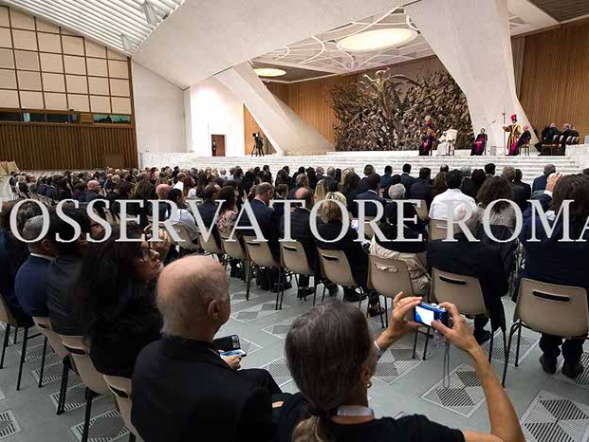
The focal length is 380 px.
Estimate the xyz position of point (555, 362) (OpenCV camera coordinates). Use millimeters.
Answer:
(1890, 1027, 2709)

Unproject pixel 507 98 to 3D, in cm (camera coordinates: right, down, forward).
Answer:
(625, -360, 1098)

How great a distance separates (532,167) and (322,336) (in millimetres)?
10870

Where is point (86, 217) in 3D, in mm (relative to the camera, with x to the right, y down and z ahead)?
(-1384, -22, 2547)

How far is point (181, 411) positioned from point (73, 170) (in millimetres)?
23186

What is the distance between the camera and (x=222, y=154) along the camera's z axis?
2444 cm

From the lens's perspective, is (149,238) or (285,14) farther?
(285,14)

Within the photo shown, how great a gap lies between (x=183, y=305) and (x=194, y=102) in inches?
916

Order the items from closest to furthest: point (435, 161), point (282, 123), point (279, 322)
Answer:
point (279, 322)
point (435, 161)
point (282, 123)

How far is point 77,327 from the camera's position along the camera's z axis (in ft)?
6.97

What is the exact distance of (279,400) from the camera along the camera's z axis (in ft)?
4.33

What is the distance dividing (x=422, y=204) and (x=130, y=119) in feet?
65.6

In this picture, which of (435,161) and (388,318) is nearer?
(388,318)

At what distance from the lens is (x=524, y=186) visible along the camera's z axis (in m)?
5.38

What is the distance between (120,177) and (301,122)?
1495cm

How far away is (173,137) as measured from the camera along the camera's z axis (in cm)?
2298

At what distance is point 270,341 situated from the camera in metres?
3.37

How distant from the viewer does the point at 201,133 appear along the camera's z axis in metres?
22.9

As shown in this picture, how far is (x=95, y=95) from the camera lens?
20.4 meters

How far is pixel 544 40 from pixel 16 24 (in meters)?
24.0

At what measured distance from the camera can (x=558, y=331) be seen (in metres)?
2.36

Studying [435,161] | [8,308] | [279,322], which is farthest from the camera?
[435,161]
